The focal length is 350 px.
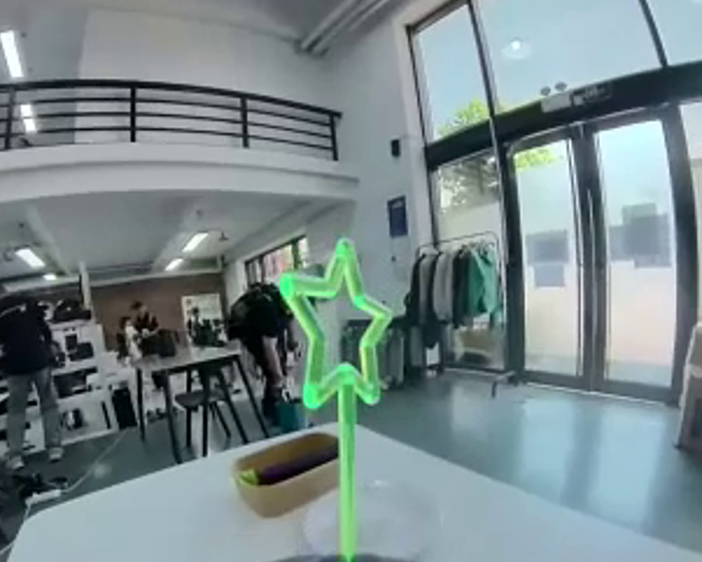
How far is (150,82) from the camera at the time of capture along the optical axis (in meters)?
3.70

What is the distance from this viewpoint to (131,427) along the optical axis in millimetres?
3182

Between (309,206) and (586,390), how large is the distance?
459.3 cm

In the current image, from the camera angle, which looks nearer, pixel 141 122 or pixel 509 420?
pixel 509 420

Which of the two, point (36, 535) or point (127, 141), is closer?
point (36, 535)

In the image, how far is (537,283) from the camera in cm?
342.0

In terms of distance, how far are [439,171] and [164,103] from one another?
3289mm

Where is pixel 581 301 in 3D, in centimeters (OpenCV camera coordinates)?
(217.8, 10.0, 305.5)

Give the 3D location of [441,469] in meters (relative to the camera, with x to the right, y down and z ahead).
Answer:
(0.136, 0.269, 0.454)

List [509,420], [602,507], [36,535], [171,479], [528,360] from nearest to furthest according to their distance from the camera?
1. [36,535]
2. [171,479]
3. [602,507]
4. [509,420]
5. [528,360]

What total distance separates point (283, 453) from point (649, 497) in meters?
2.02

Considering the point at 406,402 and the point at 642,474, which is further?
the point at 406,402

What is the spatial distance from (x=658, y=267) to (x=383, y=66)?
12.943ft

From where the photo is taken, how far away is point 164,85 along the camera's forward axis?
3.79m

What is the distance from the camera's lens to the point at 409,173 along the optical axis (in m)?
4.34

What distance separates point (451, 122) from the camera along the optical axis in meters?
4.22

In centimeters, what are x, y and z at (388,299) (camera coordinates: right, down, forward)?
(48.8, 23.3, 464.8)

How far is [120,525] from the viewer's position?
34.7cm

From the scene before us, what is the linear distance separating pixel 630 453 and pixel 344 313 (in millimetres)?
3642

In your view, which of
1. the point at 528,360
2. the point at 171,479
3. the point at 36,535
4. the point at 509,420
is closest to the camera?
the point at 36,535

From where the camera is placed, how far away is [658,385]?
2.44 metres

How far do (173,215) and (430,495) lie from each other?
5.29 meters

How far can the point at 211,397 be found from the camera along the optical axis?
227.4 centimetres
